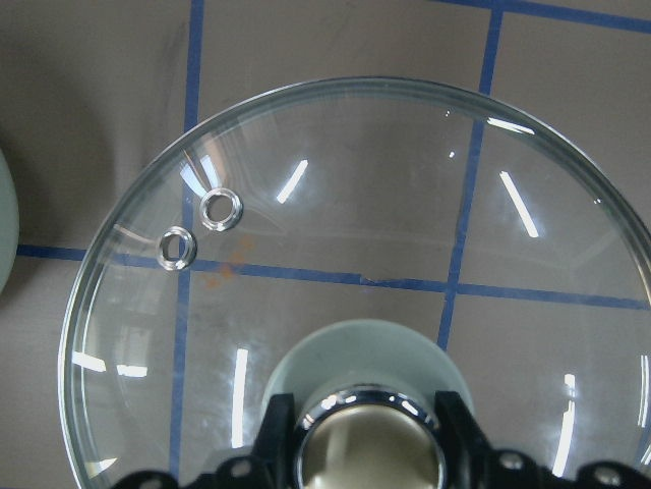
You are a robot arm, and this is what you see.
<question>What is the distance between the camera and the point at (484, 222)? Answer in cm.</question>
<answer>39.4</answer>
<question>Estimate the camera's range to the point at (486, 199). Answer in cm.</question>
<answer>37.6</answer>
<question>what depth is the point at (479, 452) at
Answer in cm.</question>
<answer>11.6</answer>
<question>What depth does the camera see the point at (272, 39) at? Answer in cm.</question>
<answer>36.5</answer>
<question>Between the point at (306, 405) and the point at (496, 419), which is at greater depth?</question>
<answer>point at (496, 419)</answer>
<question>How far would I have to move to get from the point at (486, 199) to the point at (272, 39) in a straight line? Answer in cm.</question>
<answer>21.1</answer>
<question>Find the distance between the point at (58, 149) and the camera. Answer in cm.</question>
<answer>37.1</answer>
